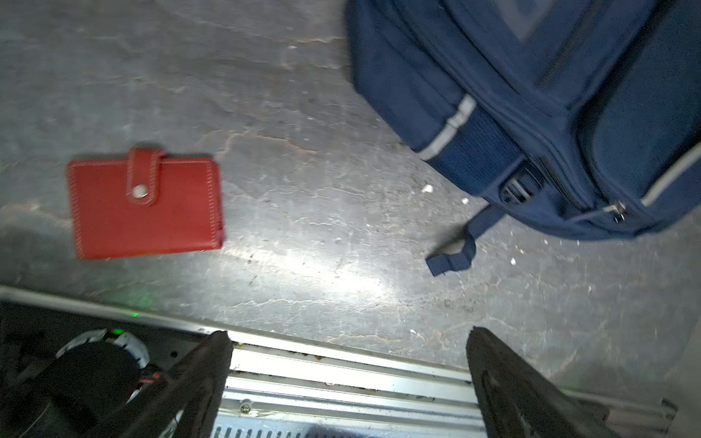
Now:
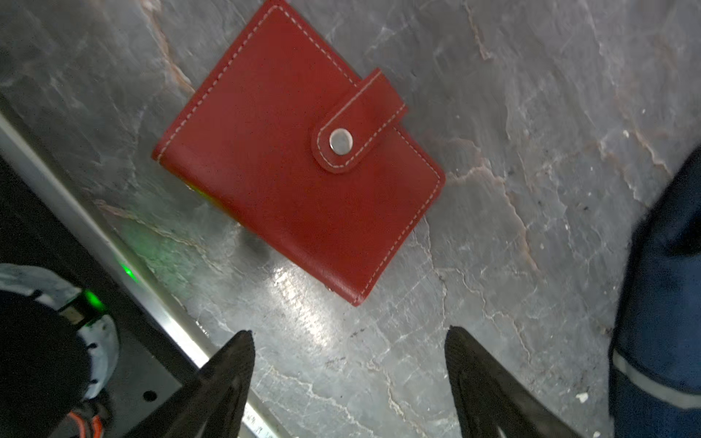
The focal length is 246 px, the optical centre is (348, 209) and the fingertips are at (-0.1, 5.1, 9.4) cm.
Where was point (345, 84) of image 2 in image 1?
[126, 166]
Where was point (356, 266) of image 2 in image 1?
[201, 232]
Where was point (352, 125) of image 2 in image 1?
[139, 180]
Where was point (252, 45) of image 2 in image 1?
[78, 188]
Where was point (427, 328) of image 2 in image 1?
[285, 229]
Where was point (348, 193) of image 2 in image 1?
[170, 206]
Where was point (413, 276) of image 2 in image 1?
[250, 212]
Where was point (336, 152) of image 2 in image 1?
[145, 196]
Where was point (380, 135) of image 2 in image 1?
[156, 172]
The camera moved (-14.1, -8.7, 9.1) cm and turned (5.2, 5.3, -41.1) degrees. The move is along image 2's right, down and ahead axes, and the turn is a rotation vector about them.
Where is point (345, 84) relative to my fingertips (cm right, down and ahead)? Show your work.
In image 1: (126, 166)
Lens distortion: small
Without the rotation = (126, 166) rotated by (-5.2, -5.3, 41.1) degrees = (175, 37)
Disparity in x = 175 − 345 = -170 px
Pixels from centre = 175 − 348 = -173 px
Depth = (focal length × move right − pixels from centre × move ahead) ÷ disparity = (246 × (-14.1) − (-173) × 9.1) ÷ (-170) = (-3468.6 − (-1574.3)) ÷ (-170) = -1894.3 ÷ (-170) = 11.1 cm
Right of the camera ≈ -0.1 cm
Down from the camera ≈ -5.3 cm
Offset = (right, down, depth) − fingertips = (-0.1, -5.3, 11.1) − (-0.1, 5.1, 9.4) = (0.0, -10.4, 1.7) cm
Would the fingertips close on that exact spot? no
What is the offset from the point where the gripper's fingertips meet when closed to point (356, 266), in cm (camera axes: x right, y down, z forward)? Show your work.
In image 1: (201, 232)
Lens distortion: small
Without the rotation = (201, 232) rotated by (-5.2, -5.3, 41.1) degrees = (186, 138)
Disparity in x = 186 − 356 = -170 px
Pixels from centre = 186 − 348 = -162 px
Depth = (focal length × move right − pixels from centre × move ahead) ÷ disparity = (246 × (-14.1) − (-162) × 9.1) ÷ (-170) = (-3468.6 − (-1474.2)) ÷ (-170) = -1994.4 ÷ (-170) = 11.7 cm
Right of the camera = (x − centre x) × depth ÷ focal length = (356 − 348) × 11.7 ÷ 246 = 0.4 cm
Down from the camera = (y − centre y) × depth ÷ focal length = (266 − 209) × 11.7 ÷ 246 = 2.7 cm
Offset = (right, down, depth) − fingertips = (0.4, 2.7, 11.7) − (-0.1, 5.1, 9.4) = (0.5, -2.4, 2.3) cm
Would the fingertips close on that exact spot? no
